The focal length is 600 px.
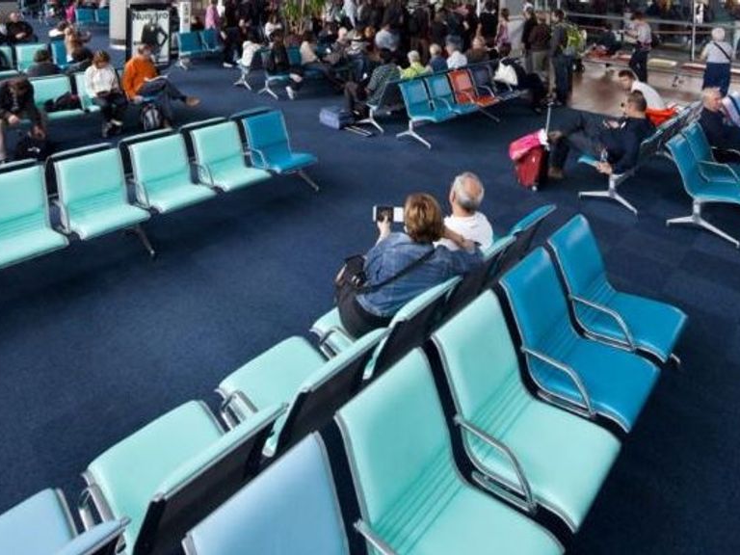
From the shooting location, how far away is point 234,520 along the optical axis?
150 cm

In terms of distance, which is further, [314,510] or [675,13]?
[675,13]

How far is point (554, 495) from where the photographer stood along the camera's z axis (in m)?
2.07

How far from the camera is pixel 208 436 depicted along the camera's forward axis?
2309 mm

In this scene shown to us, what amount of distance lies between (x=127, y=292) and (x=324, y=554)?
10.1 feet

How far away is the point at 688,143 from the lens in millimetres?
5184

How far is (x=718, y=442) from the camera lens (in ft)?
9.73

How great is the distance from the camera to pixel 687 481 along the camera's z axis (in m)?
2.74

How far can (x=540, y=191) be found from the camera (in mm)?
6243

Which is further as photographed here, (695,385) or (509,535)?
(695,385)

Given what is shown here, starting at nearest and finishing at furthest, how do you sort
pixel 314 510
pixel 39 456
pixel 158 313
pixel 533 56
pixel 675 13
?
1. pixel 314 510
2. pixel 39 456
3. pixel 158 313
4. pixel 533 56
5. pixel 675 13

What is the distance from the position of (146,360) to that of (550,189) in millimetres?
4467

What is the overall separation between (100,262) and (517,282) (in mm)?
3364

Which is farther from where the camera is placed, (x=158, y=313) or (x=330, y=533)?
(x=158, y=313)

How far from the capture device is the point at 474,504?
6.72 feet

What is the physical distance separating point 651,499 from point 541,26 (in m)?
9.40

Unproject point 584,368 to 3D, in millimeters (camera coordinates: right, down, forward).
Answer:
(985, 418, 2763)

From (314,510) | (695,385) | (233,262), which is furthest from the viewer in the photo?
(233,262)

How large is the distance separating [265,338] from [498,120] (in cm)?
632

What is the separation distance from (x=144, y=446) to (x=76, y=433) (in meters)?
0.97

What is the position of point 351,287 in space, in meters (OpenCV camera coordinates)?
(-0.10, 0.05, 3.03)

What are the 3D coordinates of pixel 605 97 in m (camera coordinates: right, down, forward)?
(4.03, -3.07, 10.28)

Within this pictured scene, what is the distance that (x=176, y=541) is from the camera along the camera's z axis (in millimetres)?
1919
